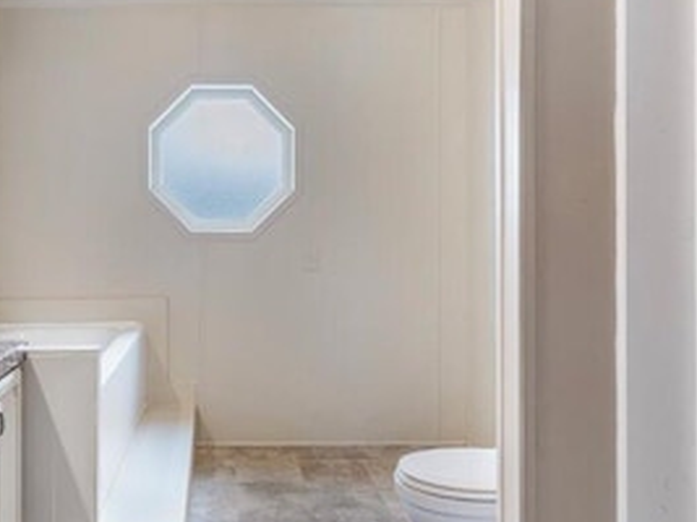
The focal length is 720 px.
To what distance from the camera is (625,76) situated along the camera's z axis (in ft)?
4.04

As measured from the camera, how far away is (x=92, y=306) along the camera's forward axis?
3.77 metres

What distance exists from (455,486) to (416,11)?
2.71 metres

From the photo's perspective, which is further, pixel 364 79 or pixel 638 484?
pixel 364 79

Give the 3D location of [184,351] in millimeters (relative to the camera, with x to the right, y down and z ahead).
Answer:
(-915, 489, 3879)

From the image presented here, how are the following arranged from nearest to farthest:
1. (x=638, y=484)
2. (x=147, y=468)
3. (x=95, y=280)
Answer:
(x=638, y=484) → (x=147, y=468) → (x=95, y=280)

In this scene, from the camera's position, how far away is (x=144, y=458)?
3079mm

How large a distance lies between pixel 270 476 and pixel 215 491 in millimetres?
328

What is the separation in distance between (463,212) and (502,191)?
8.80 feet

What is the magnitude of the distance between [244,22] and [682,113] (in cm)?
304

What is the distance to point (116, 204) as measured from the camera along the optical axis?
12.5 ft

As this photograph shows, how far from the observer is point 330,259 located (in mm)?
3985

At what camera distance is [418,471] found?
2299mm

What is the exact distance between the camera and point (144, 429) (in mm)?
3501

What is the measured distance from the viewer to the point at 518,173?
127cm

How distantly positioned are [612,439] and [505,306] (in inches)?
10.7

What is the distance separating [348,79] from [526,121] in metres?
2.82

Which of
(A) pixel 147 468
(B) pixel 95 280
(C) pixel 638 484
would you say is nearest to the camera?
(C) pixel 638 484

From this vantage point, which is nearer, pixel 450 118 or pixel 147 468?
pixel 147 468

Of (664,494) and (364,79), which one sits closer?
(664,494)

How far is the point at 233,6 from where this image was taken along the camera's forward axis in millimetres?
3838

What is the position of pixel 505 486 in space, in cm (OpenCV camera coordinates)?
(27, 40, 134)

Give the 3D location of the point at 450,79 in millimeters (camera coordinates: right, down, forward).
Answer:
(534, -1002, 4023)
